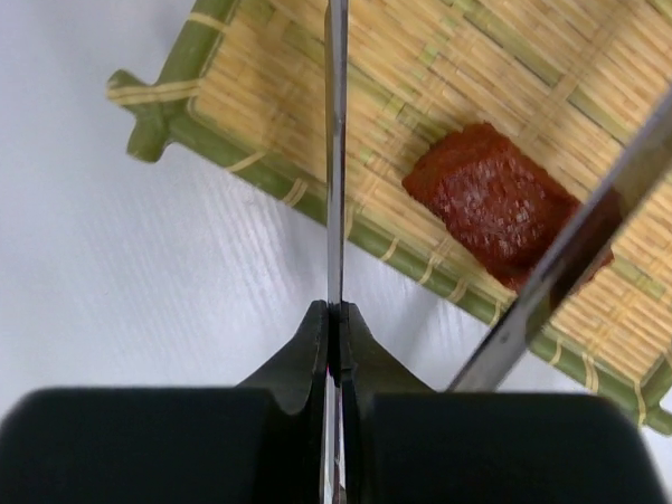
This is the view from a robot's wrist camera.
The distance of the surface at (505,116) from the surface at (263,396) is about 13.2 centimetres.
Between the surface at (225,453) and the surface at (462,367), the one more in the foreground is the surface at (225,453).
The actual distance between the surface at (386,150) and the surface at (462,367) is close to 9.8 centimetres.
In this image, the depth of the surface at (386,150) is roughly 14.0 centimetres.
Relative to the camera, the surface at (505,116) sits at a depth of 13.9 centimetres.
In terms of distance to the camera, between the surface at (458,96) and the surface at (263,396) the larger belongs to the surface at (458,96).
